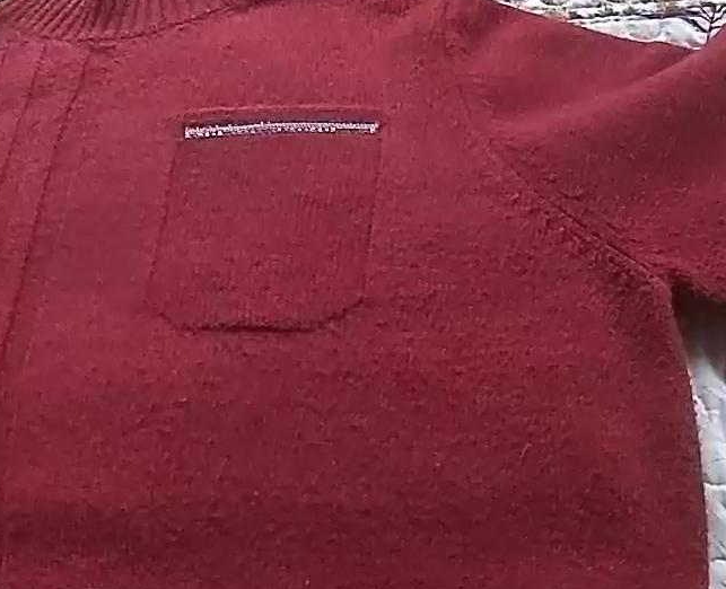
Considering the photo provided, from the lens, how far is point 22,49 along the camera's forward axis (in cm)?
33.2

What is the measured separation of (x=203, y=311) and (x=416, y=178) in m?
0.097

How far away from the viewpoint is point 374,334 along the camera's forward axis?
24.4 cm

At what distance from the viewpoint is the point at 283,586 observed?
0.205 metres

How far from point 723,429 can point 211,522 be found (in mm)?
185

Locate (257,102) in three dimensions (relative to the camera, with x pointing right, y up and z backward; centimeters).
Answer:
(-4.7, 8.7, -30.2)

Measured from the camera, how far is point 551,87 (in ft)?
0.994

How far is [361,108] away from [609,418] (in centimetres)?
16.6

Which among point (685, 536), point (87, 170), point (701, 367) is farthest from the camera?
point (87, 170)

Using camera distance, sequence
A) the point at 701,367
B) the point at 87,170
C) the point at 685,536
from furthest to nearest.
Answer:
1. the point at 87,170
2. the point at 701,367
3. the point at 685,536

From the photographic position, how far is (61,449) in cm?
22.6

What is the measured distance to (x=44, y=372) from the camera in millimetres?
241

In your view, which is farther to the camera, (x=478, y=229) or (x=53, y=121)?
(x=53, y=121)

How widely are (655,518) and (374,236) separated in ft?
0.470

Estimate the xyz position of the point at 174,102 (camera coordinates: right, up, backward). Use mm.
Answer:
(-86, 90, -305)

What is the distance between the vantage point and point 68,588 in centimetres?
20.4

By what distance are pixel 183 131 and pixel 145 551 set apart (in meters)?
0.178

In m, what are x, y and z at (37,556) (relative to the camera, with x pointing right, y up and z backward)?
(-0.114, -0.085, -0.209)

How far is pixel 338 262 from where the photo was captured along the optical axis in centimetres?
25.9

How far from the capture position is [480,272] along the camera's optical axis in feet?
0.830

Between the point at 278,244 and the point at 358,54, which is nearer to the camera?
the point at 278,244

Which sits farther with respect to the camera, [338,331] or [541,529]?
[338,331]

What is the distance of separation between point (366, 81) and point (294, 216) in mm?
79
